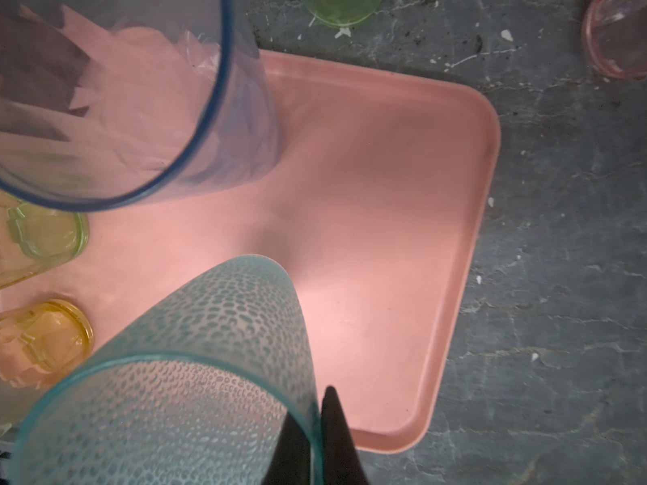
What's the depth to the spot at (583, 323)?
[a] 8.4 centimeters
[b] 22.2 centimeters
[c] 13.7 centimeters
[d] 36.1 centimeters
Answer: b
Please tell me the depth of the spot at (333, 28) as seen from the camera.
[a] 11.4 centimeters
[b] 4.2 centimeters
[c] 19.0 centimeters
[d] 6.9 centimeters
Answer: c
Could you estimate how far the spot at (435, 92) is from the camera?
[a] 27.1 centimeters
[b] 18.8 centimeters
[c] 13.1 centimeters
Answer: b
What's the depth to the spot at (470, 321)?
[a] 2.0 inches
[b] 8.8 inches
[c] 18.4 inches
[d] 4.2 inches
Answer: b
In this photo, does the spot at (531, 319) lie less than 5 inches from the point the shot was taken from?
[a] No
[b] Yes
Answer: a
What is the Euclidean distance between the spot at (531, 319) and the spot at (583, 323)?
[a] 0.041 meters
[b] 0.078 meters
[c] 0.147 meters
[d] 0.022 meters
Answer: a
